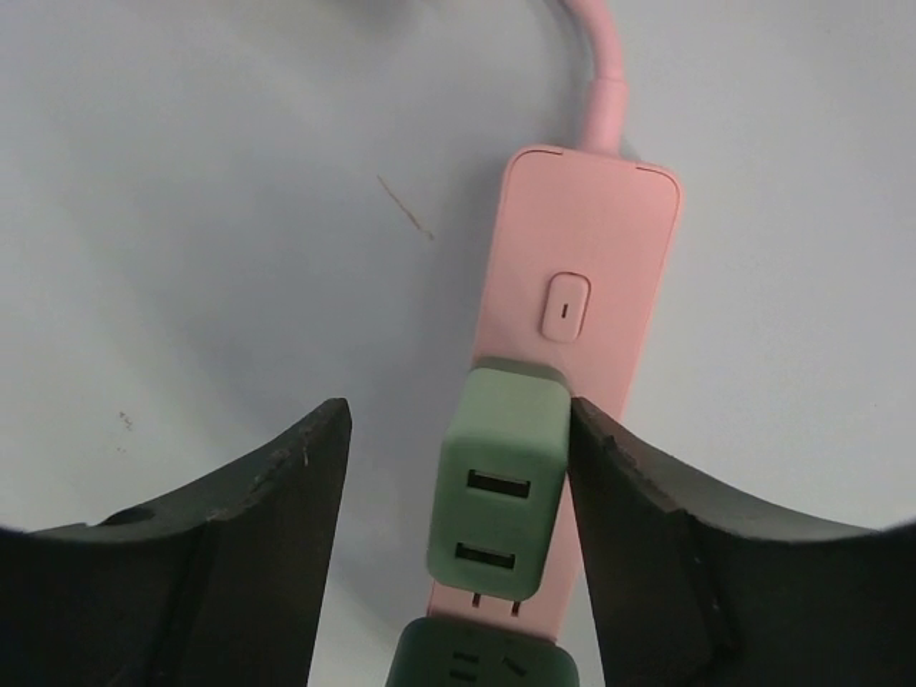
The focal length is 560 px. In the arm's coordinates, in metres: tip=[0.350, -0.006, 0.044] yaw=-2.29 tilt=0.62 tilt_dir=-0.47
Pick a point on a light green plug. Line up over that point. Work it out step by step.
Light green plug: pixel (501, 494)
Spot straight below the gripper: (456, 414)
Gap right in the picture ~ 0.016 m
Gap up in the picture ~ 0.001 m
Picture right, in the arm's axes = (cos(yaw), sin(yaw)) = (cos(-2.29), sin(-2.29)) = (-0.659, -0.752)
Picture up, in the arm's axes = (-sin(yaw), cos(yaw)) = (0.752, -0.659)
Move = gap right * picture right + gap up * picture up = 0.016 * (-0.659, -0.752) + 0.001 * (0.752, -0.659) = (-0.010, -0.013) m
Goal = tip + move = (0.350, -0.006) + (-0.010, -0.013) = (0.340, -0.019) m
Distance to move = sqrt((-0.010)**2 + (-0.013)**2) = 0.016 m
Lined up already (within 0.02 m)? 0.016 < 0.02, so yes
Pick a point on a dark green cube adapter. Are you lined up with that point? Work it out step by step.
Dark green cube adapter: pixel (480, 663)
Spot straight below the gripper: (456, 414)
Gap right in the picture ~ 0.008 m
Gap up in the picture ~ -0.074 m
Picture right, in the arm's axes = (cos(yaw), sin(yaw)) = (cos(-2.29), sin(-2.29)) = (-0.659, -0.752)
Picture up, in the arm's axes = (-sin(yaw), cos(yaw)) = (0.752, -0.659)
Move = gap right * picture right + gap up * picture up = 0.008 * (-0.659, -0.752) + (-0.074) * (0.752, -0.659) = (-0.061, 0.043) m
Goal = tip + move = (0.350, -0.006) + (-0.061, 0.043) = (0.289, 0.037) m
Distance to move = sqrt((-0.061)**2 + 0.043**2) = 0.075 m
Lined up (within 0.02 m)? 0.075 >= 0.02, so no
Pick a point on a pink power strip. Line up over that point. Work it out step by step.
Pink power strip: pixel (587, 244)
Spot straight below the gripper: (456, 414)
Gap right in the picture ~ 0.032 m
Gap up in the picture ~ 0.045 m
Picture right, in the arm's axes = (cos(yaw), sin(yaw)) = (cos(-2.29), sin(-2.29)) = (-0.659, -0.752)
Picture up, in the arm's axes = (-sin(yaw), cos(yaw)) = (0.752, -0.659)
Move = gap right * picture right + gap up * picture up = 0.032 * (-0.659, -0.752) + 0.045 * (0.752, -0.659) = (0.013, -0.054) m
Goal = tip + move = (0.350, -0.006) + (0.013, -0.054) = (0.363, -0.060) m
Distance to move = sqrt(0.013**2 + (-0.054)**2) = 0.056 m
Lined up already (within 0.02 m)? 0.056 >= 0.02, so no
